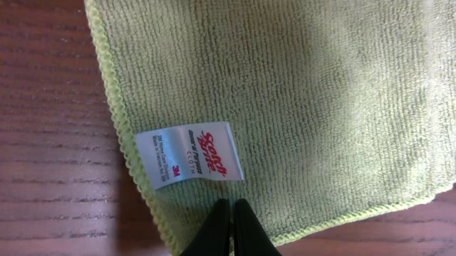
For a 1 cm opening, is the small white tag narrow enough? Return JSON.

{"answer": false}

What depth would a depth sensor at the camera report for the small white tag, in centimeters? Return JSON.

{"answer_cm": 9.1}

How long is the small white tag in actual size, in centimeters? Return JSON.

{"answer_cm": 3.7}

